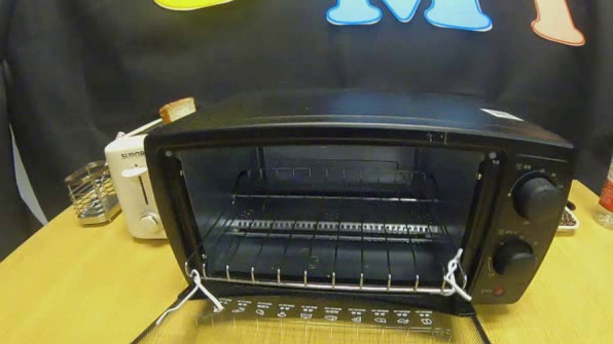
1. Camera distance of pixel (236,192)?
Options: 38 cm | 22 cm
38 cm
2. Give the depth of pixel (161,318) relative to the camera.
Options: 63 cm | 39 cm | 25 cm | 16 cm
25 cm
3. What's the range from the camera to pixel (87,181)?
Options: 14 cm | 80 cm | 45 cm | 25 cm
45 cm
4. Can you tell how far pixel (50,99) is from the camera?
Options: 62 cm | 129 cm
62 cm
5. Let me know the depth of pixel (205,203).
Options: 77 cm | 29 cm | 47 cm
29 cm
